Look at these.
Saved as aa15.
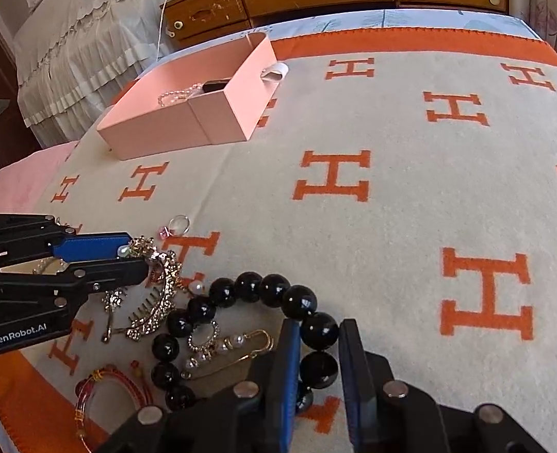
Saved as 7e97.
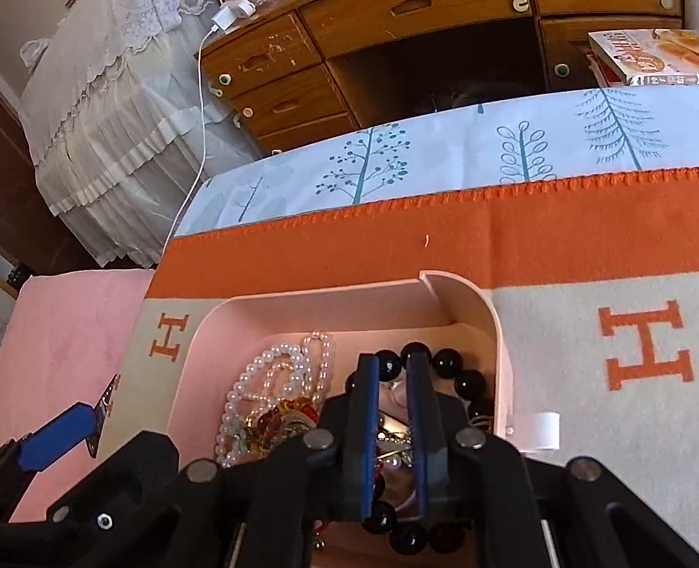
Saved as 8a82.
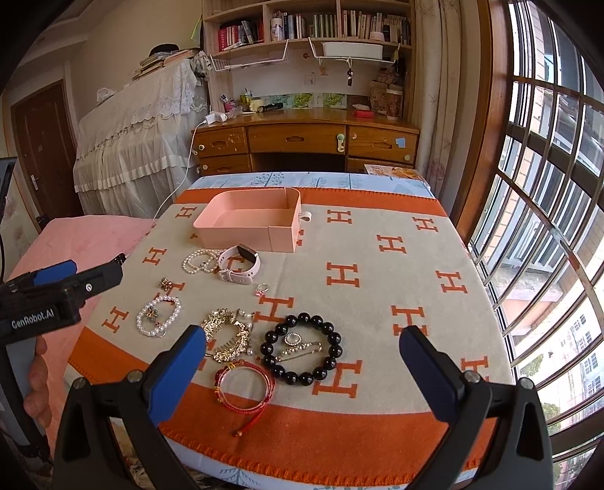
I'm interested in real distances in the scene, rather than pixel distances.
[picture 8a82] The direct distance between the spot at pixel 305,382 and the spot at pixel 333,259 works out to 0.190 m.
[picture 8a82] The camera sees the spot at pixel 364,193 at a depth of 0.497 m.
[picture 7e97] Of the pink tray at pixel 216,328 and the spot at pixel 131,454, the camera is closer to the spot at pixel 131,454.
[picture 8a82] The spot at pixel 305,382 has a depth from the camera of 0.211 m.
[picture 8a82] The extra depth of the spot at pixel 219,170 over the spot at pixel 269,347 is 0.945 m.
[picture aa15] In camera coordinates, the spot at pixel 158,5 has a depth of 1.024 m.
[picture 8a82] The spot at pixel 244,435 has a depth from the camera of 0.175 m.
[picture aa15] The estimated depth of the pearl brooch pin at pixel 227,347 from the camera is 0.145 m.
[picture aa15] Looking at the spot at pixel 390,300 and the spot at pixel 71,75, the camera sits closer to the spot at pixel 390,300.
